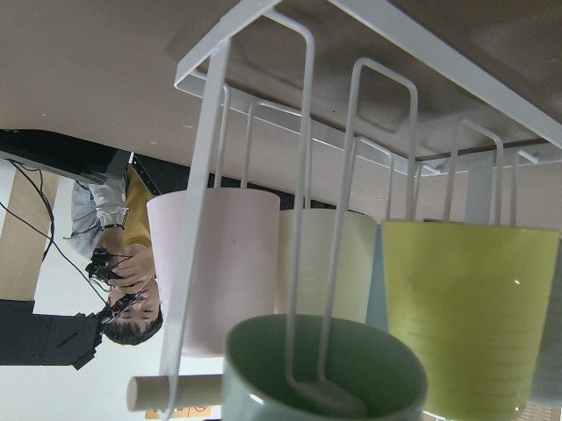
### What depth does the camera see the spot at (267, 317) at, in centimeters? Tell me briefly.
The camera is 17.6 cm from the spot at (267, 317).

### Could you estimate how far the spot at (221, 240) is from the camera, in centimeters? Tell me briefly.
Somewhere near 19.4 cm.

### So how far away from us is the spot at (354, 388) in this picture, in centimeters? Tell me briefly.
I'd say 17.0 cm.

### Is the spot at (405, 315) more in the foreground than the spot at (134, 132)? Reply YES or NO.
YES

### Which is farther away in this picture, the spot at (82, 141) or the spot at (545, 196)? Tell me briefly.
The spot at (82, 141), by depth.

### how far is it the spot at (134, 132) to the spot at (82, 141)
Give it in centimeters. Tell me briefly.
Estimated: 14.3 cm.

